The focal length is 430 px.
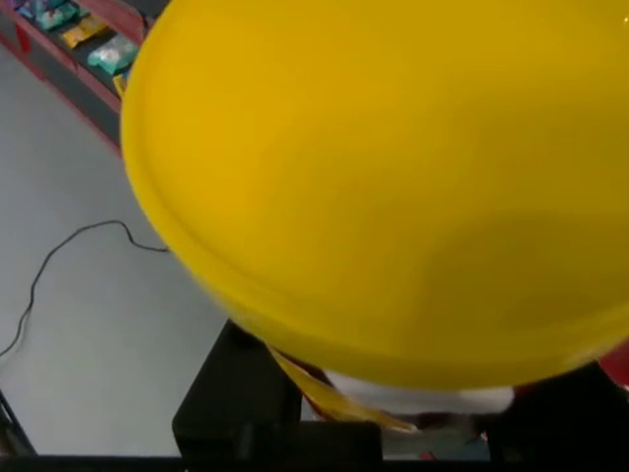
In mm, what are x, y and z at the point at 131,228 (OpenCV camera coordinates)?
(-617, -24, 1506)

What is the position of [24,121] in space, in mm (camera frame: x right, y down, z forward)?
(-1173, -465, 1826)

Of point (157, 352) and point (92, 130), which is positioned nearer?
point (157, 352)

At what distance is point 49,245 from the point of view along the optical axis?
60.02 inches

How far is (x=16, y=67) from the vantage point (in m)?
1.998

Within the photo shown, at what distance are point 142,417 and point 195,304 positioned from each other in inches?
13.01

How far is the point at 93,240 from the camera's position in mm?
1529

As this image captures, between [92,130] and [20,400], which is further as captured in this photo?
[92,130]

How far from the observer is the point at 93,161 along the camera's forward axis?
5.499ft

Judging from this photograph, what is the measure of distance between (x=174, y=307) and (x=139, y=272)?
0.646 ft

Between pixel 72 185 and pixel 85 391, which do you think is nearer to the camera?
pixel 85 391

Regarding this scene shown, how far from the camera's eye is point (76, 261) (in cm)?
149.8

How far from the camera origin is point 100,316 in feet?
4.528

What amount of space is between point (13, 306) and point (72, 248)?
24.1cm

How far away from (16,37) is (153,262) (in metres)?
1.233

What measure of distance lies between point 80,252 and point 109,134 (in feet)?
1.539

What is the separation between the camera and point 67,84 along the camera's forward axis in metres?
1.804

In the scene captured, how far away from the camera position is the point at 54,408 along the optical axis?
4.149 feet

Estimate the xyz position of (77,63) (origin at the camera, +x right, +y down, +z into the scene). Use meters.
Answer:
(-0.661, -0.484, 1.253)

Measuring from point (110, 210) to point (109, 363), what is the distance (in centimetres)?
54.3

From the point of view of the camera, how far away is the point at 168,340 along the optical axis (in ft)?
4.242
